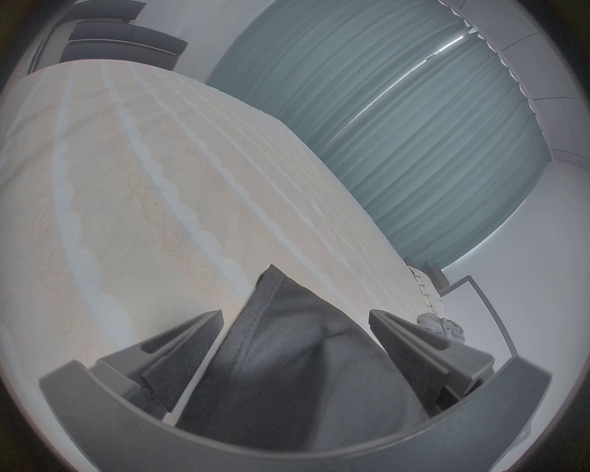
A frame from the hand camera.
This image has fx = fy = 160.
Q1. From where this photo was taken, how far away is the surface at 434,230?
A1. 47.4 inches

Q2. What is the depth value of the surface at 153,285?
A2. 2.6 inches

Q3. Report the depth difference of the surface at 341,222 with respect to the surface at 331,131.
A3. -30.9 inches

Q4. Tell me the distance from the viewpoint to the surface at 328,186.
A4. 22.5 inches

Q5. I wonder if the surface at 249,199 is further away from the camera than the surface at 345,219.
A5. no

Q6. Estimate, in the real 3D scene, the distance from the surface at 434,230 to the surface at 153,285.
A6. 71.2 inches

